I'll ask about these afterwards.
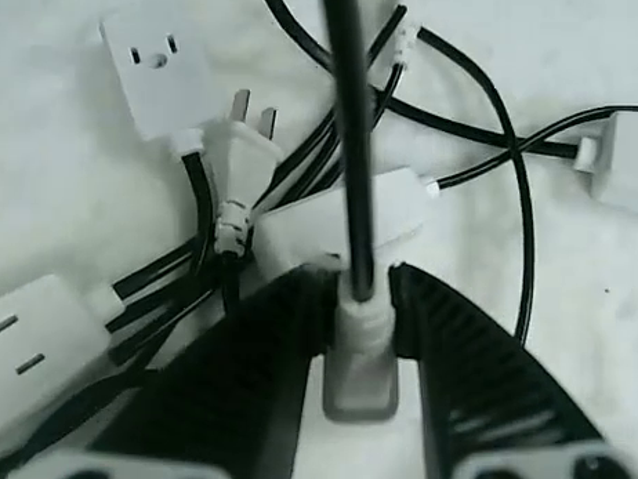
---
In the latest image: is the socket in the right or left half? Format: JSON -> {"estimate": "left"}
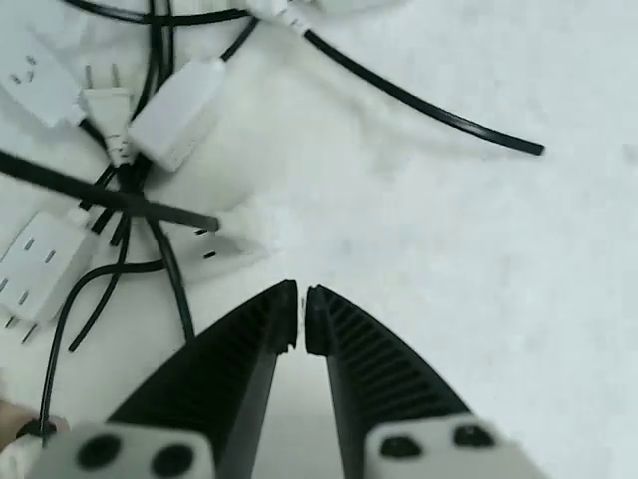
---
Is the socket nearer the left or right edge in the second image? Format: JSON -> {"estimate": "left"}
